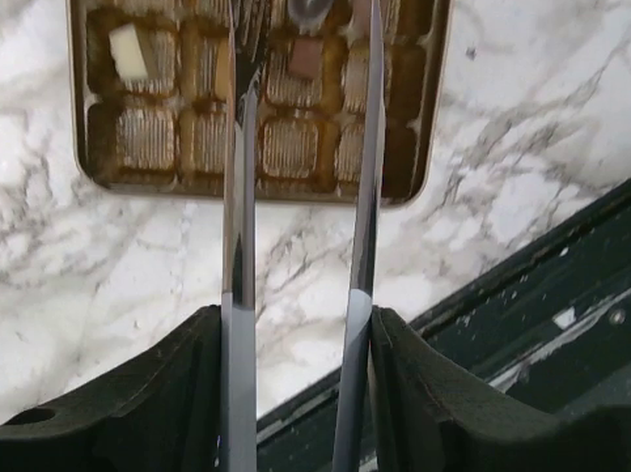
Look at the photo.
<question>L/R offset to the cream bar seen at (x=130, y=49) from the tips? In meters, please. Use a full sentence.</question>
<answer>I need to move sideways to line up with the cream bar seen at (x=130, y=49), and the move is 0.093 m left.</answer>
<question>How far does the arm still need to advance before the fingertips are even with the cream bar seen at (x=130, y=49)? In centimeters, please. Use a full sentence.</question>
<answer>Along the tool axis, the cream bar seen at (x=130, y=49) sits beyond the tool tip by 17.1 cm.</answer>
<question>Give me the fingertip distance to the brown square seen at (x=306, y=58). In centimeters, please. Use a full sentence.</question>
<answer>Measured at the fingertips, my distance to the brown square seen at (x=306, y=58) is 17.9 cm.</answer>
